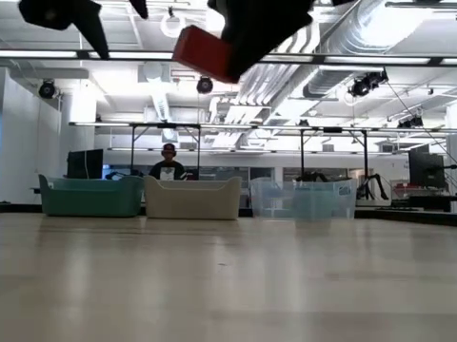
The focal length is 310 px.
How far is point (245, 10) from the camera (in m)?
0.305
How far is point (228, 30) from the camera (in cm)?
30.3
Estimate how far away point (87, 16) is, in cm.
31.9
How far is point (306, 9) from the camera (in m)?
0.255
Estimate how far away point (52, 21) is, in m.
0.369
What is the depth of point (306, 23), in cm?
26.0
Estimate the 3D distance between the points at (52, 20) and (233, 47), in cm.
22.2
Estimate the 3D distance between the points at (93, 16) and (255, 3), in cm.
17.1
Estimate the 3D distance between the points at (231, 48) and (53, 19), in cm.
22.5
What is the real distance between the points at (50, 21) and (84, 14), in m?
0.074
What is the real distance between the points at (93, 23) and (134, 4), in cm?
4.9
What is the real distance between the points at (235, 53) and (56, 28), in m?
0.234
